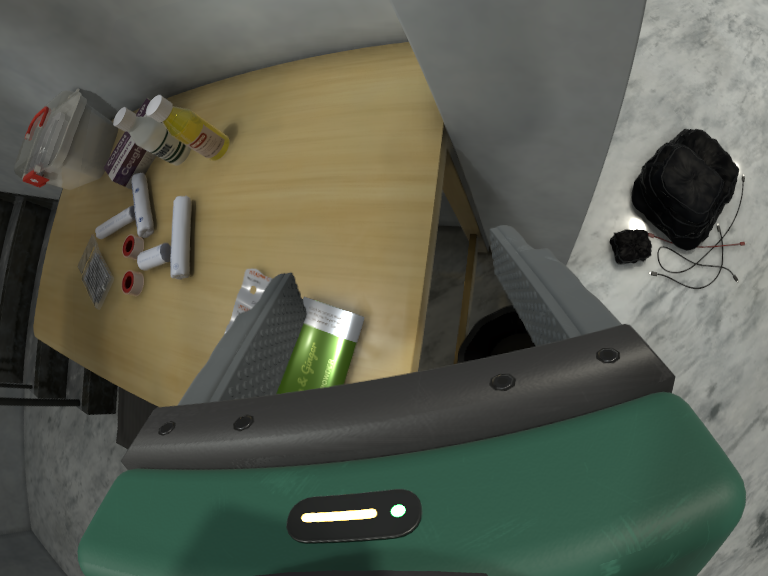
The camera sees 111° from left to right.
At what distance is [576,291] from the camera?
4.21 inches

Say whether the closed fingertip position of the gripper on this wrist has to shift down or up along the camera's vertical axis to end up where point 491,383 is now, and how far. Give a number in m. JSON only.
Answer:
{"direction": "down", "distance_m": 0.024}

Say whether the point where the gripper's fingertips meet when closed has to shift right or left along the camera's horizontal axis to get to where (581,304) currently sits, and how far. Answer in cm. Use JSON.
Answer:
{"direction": "right", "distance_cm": 4.9}

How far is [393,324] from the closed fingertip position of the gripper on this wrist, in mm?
184

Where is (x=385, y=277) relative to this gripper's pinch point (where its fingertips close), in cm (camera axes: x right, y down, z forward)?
(-0.3, -0.3, 19.0)

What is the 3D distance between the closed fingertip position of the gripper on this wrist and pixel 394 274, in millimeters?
188

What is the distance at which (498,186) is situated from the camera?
496 mm

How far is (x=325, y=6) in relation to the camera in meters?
0.38

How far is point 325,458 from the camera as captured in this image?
0.201ft

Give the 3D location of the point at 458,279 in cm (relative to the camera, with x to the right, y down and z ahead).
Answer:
(21.2, -2.4, 111.3)

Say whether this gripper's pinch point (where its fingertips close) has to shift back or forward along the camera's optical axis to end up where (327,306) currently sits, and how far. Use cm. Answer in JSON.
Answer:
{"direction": "forward", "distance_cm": 19.1}

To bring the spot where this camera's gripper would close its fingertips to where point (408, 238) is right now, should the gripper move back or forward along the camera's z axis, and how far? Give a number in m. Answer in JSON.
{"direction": "forward", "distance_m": 0.189}

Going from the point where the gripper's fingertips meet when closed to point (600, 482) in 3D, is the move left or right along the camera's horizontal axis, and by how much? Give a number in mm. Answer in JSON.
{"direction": "right", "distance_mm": 23}

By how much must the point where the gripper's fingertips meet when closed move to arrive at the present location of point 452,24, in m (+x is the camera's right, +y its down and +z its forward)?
(0.043, -0.177, 0.047)

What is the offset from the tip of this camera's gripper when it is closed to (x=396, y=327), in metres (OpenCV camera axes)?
(0.007, 0.043, 0.178)

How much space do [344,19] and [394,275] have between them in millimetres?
314

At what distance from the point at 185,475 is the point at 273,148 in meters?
0.46

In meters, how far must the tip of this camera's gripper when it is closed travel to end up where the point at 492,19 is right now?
0.19

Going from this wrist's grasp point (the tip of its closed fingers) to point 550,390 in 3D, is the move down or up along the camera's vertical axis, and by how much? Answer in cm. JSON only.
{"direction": "down", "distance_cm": 2.4}

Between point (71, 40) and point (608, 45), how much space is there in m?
0.71
